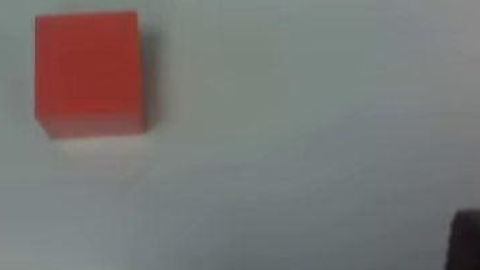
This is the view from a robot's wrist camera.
Which way should the camera pan to bring the red cube at x=87, y=72 to the centre of the view, right or left?
=> Left
Would the red cube at x=87, y=72 be cut away before the middle if you cropped the photo bit by bit from its left side?
=> Yes
